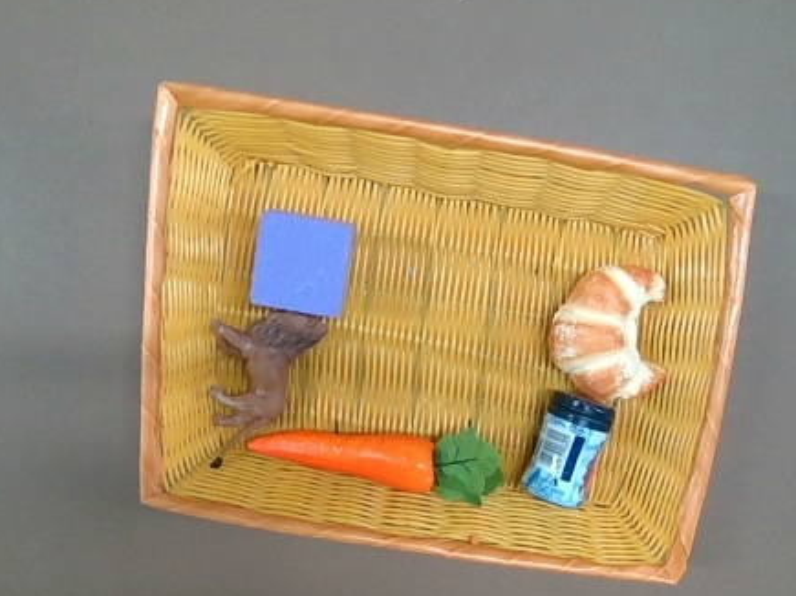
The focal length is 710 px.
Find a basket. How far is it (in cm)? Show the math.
Position in the image: (480, 225)
Opposite edges: (144, 294), (724, 386)
Size in pixels = sqrt((724 - 144)^2 + (386 - 294)^2) = 587 px
True size ≈ 39.5 cm
Distance = focal length * true size / size in pixels = 710 * 39.5 / 587 = 47.8 cm
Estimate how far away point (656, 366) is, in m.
0.52
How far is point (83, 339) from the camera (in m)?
0.54
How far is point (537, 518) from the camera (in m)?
0.54
